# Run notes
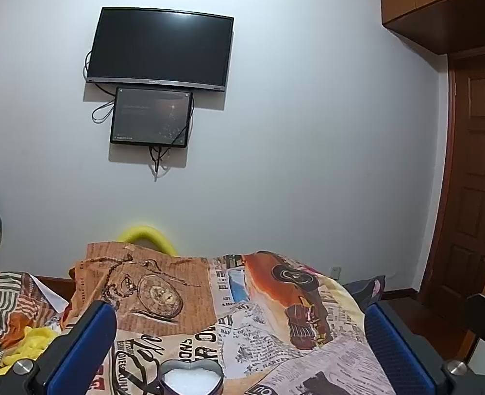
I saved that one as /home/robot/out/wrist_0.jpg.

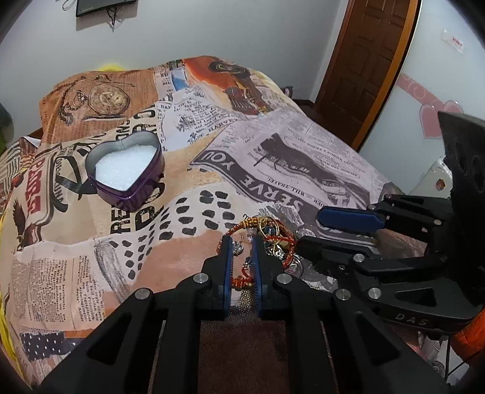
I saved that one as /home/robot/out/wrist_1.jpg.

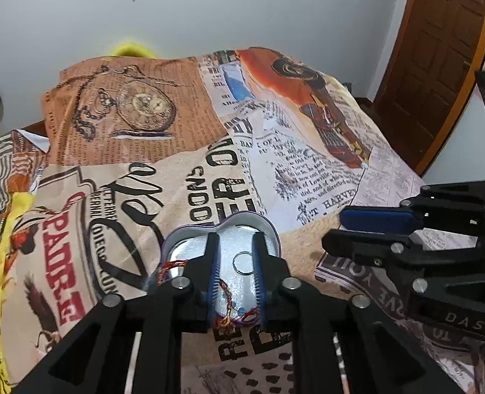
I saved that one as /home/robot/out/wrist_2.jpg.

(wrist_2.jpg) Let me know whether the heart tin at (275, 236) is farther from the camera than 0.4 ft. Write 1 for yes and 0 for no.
1
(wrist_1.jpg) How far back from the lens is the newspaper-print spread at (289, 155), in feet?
0.8
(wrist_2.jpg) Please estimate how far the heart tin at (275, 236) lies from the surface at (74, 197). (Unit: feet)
1.0
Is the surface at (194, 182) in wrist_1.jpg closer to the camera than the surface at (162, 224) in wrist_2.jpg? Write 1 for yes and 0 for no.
1
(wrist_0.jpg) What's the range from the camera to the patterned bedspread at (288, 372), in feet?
1.3
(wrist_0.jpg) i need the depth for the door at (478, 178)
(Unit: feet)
5.2
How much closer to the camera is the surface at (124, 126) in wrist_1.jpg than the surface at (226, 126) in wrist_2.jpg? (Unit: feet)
0.6
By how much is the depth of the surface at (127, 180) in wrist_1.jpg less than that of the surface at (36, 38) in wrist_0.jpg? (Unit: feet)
3.4
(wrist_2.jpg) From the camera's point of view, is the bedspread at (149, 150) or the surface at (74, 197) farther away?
bedspread at (149, 150)
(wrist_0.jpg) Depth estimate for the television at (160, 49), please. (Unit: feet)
4.4
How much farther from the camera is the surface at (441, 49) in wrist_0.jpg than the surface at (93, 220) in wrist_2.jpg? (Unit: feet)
5.1
